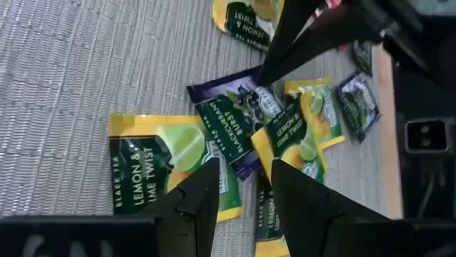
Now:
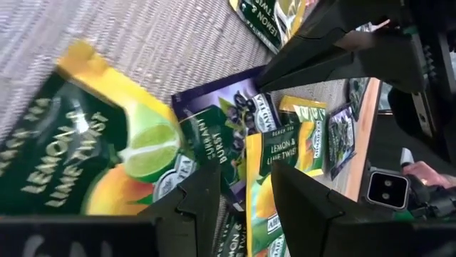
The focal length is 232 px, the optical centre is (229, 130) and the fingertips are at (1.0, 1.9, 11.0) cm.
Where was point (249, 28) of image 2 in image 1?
[239, 39]
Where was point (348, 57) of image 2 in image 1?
[318, 36]
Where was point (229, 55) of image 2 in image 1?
[228, 65]
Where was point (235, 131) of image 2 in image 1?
[244, 112]
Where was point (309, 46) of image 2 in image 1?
[290, 37]
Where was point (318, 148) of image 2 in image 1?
[333, 117]
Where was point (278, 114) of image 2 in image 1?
[280, 99]
